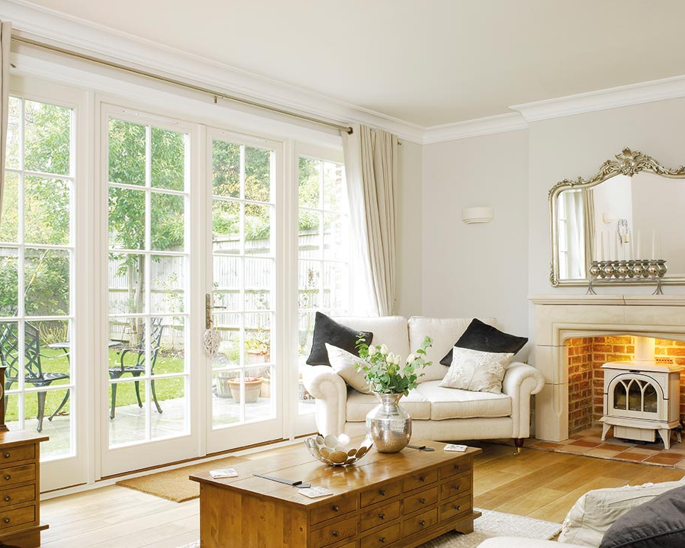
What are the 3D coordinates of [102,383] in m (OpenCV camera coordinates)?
(-1.44, 0.66, 4.16)

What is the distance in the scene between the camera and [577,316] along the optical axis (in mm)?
5352

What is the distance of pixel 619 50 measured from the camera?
4.45 metres

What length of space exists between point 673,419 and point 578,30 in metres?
2.94

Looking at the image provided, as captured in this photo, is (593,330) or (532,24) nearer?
(532,24)

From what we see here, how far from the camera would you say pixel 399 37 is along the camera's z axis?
13.8 feet

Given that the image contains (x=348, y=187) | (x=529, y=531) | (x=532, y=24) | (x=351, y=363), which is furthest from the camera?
(x=348, y=187)

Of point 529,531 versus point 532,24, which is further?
point 532,24

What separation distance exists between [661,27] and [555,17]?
68cm

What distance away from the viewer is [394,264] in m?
6.10

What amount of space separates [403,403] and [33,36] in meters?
3.16

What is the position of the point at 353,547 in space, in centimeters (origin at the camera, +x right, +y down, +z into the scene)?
(4, 107, 272)

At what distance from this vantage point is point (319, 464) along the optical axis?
3045 millimetres

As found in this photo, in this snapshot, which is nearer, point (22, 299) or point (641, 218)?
point (22, 299)

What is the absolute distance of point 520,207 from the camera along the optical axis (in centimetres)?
598

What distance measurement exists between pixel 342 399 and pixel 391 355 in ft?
4.94

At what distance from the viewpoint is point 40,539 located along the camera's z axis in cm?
320

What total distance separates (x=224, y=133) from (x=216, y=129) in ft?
0.27

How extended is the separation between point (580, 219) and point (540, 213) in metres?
0.35

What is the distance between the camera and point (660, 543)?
142 cm

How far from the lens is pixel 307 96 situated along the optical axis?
540 centimetres

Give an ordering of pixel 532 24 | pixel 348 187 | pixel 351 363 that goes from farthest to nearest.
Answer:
pixel 348 187 → pixel 351 363 → pixel 532 24

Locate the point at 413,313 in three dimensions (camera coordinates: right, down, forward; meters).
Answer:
(0.65, 0.36, 6.43)
